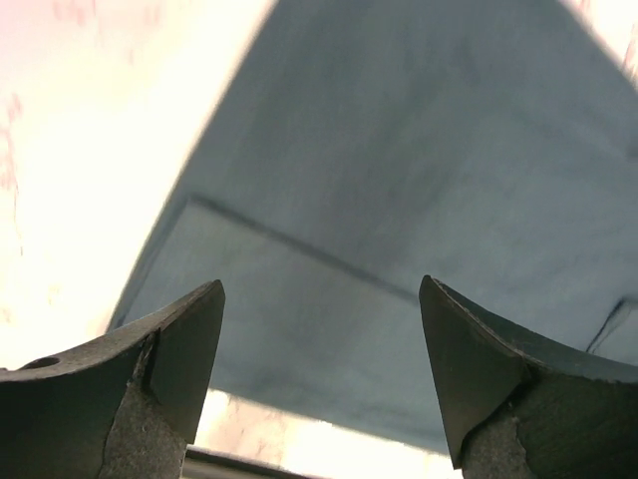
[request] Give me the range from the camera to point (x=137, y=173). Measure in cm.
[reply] roughly 22.9 centimeters
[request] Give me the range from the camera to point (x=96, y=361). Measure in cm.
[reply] roughly 7.3 centimeters
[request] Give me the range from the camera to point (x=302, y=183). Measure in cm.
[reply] roughly 25.2 centimeters
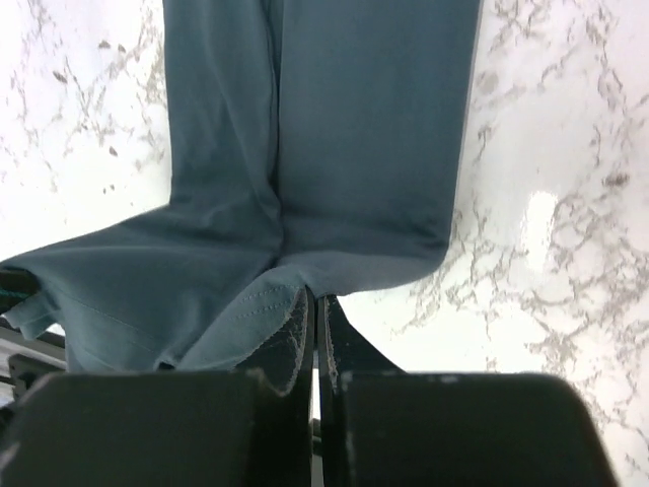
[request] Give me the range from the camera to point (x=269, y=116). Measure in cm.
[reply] roughly 29.1 centimeters
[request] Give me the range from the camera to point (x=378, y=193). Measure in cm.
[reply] roughly 28.1 centimeters
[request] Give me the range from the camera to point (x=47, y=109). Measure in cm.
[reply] roughly 38.8 centimeters
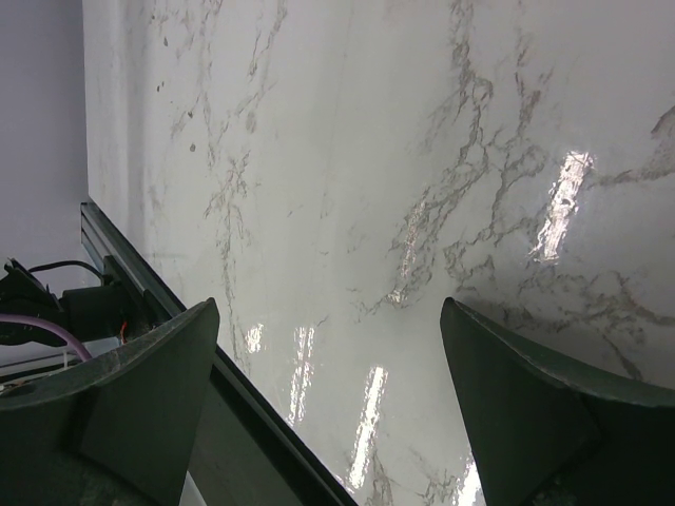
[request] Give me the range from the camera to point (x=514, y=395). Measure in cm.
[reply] roughly 9.1 centimeters
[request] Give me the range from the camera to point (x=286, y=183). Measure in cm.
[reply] roughly 22.9 centimeters
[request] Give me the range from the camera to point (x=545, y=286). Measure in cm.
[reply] roughly 12.6 centimeters
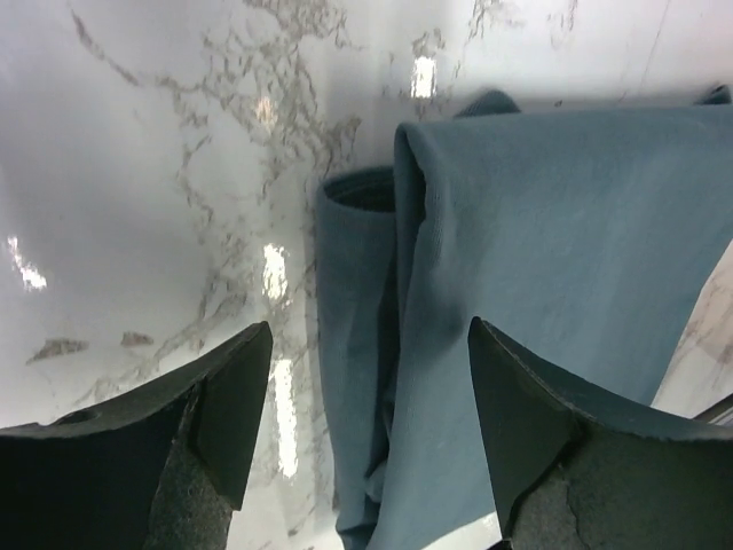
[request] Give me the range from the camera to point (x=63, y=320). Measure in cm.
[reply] roughly 12.4 centimeters
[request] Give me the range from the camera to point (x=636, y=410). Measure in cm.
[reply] roughly 7.7 centimeters
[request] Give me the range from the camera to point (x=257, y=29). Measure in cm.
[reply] roughly 11.4 centimeters
